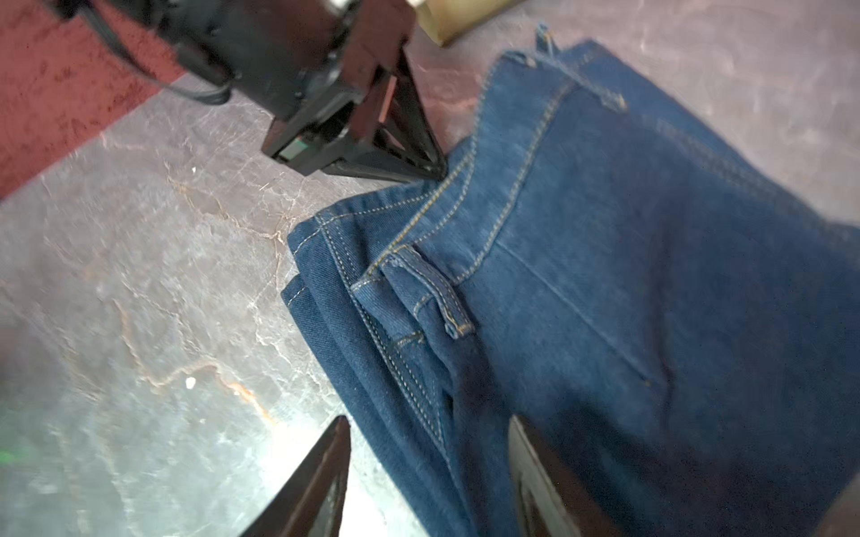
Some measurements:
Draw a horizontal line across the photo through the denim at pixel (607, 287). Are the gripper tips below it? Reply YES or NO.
YES.

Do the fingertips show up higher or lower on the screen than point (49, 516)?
Higher.

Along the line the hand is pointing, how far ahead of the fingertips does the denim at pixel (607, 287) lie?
Approximately 2.1 inches.

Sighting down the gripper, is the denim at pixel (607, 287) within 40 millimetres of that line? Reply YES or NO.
NO.

